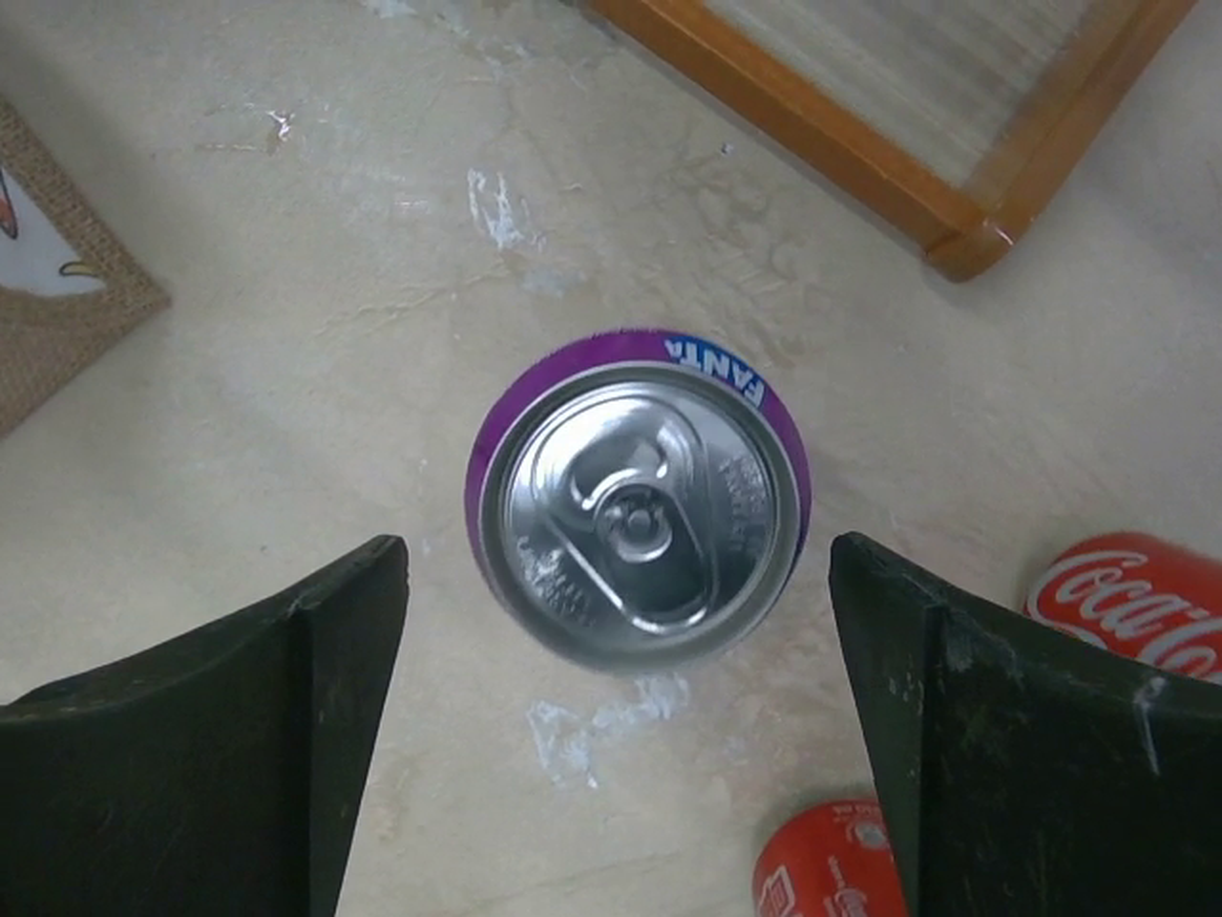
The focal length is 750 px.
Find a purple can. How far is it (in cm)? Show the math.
Location: (638, 472)
Opposite edges: (585, 338), (691, 657)
Span in the image = √((691 − 585)² + (657 − 338)²) = 336 px
Physical span ≈ 5.8 cm
Distance from the camera = focal length × physical span / span in the image = 750 × 5.8 / 336 = 12.9 cm
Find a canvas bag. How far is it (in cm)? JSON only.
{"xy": [73, 291], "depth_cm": 21.1}
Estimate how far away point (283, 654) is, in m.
0.095
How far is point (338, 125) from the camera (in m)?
0.223
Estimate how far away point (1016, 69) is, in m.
0.221
